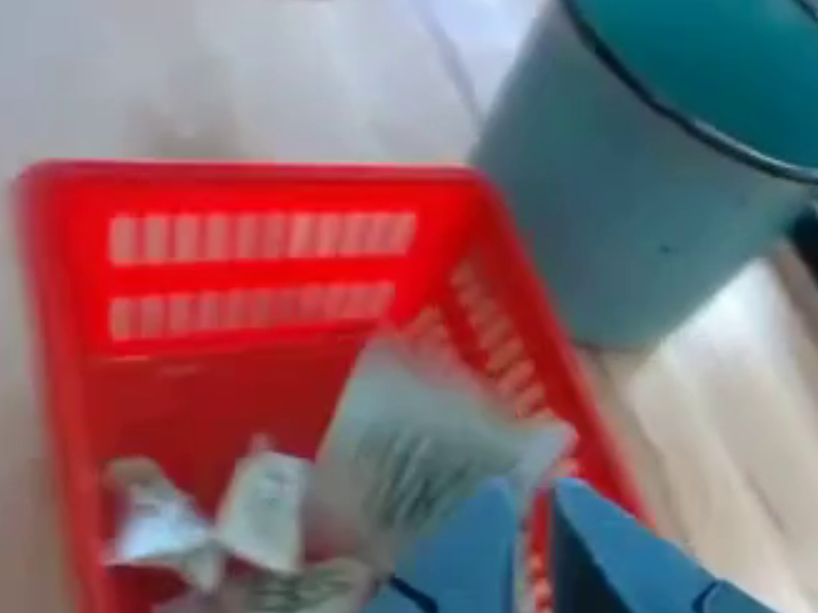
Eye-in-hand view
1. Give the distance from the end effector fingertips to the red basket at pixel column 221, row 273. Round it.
13 cm
